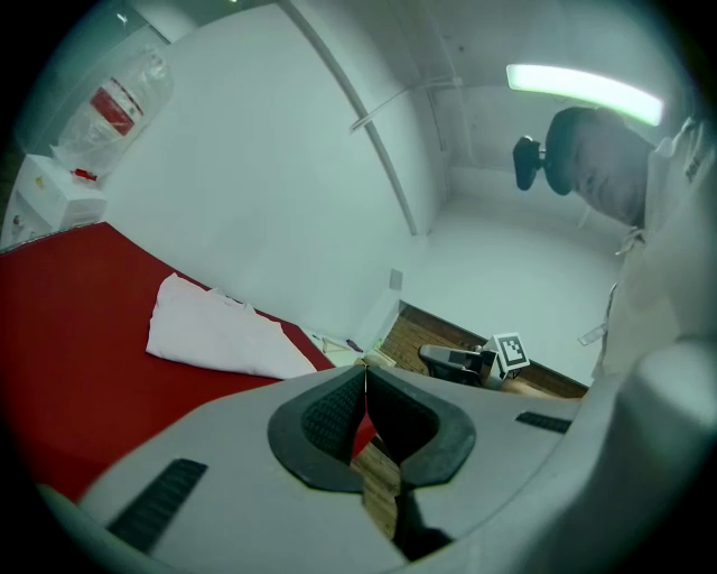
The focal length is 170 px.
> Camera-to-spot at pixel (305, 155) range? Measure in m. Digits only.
0.76
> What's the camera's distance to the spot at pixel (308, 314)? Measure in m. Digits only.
1.15
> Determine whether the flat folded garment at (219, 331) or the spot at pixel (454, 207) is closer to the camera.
flat folded garment at (219, 331)
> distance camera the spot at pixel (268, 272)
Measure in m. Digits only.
0.86
